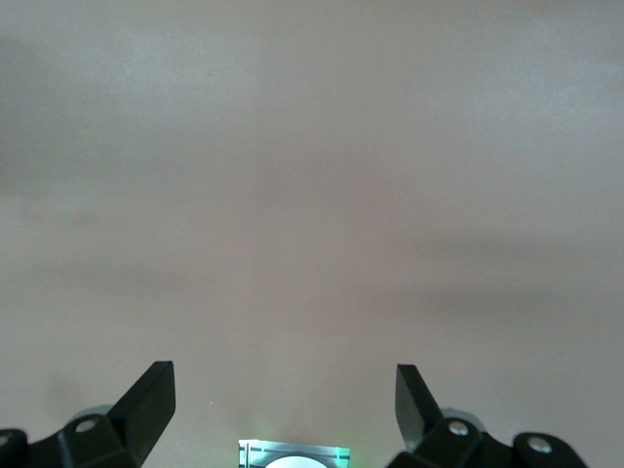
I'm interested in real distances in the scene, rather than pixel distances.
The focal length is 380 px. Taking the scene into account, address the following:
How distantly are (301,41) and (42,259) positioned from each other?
0.522m

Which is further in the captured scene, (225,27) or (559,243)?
(559,243)

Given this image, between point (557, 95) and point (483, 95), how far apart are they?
99 millimetres

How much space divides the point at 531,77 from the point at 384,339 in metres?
0.433

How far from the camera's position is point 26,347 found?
641 millimetres

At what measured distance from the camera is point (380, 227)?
1.842 feet

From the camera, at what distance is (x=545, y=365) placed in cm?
60.8

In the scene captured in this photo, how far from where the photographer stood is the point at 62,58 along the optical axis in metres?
0.518

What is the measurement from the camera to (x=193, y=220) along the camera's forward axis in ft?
1.872

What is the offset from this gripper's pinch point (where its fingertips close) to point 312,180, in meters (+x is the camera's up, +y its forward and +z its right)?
(0.139, 0.384, 0.008)

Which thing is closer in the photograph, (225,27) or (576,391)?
(225,27)

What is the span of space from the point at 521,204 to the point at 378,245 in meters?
0.213

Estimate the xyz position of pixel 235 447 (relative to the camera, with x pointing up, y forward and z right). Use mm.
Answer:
(-383, 678, -143)

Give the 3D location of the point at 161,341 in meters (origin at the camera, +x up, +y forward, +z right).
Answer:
(-0.177, 0.627, -0.256)

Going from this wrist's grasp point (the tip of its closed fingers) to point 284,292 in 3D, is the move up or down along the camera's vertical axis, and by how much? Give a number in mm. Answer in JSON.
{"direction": "down", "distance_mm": 29}

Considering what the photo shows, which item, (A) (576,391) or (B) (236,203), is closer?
(B) (236,203)

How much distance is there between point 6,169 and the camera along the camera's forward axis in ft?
1.841

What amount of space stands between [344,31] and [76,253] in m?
0.520

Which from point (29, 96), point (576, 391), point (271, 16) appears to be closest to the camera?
point (271, 16)

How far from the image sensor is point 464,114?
20.30 inches

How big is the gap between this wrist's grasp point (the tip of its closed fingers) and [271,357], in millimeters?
487

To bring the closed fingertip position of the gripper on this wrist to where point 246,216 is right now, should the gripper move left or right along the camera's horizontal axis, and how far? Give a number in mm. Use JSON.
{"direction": "left", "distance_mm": 91}

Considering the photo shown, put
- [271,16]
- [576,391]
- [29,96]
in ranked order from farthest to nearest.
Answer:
[576,391] > [29,96] > [271,16]

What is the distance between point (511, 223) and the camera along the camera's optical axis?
552 mm

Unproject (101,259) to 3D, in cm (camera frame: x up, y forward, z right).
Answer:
(-3.9, 59.3, -33.6)

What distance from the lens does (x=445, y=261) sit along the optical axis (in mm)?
571

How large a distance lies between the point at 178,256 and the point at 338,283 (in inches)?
9.92
